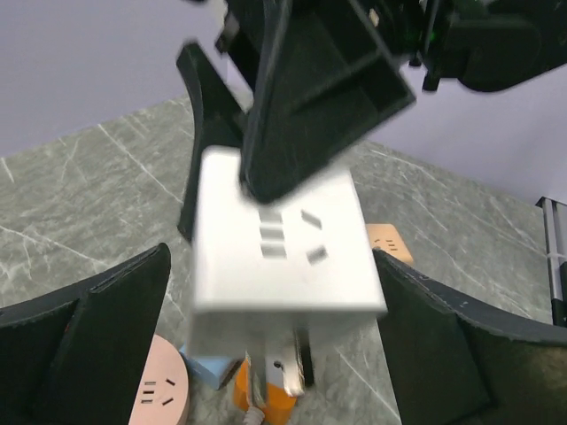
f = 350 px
please estimate depth for the spot at column 396, row 27
Options: 8.1 inches | 17.1 inches
Answer: 8.1 inches
From where this photo was taken, how far away is the spot at column 289, row 359?
Options: 4.4 inches | 8.8 inches
Answer: 4.4 inches
Of the spot at column 305, row 29 and the spot at column 77, row 78, which has the smaller depth?
Options: the spot at column 77, row 78 | the spot at column 305, row 29
Answer: the spot at column 305, row 29
How far into the scene is the spot at column 53, row 216, counting from the camera?
Options: 15.8 inches | 28.5 inches | 51.4 inches
Answer: 15.8 inches
Farther one, the spot at column 489, row 352 or the spot at column 252, row 276?
Options: the spot at column 489, row 352 | the spot at column 252, row 276
Answer: the spot at column 252, row 276
